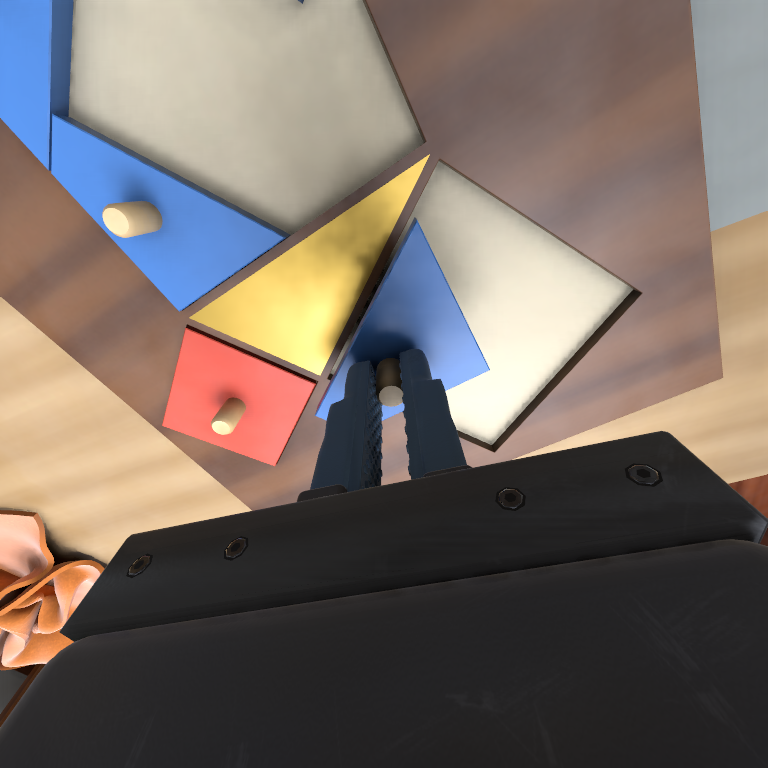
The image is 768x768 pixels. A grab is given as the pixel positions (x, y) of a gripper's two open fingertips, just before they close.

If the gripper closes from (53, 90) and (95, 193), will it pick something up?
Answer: No

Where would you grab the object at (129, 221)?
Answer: [[127, 171], [164, 256]]

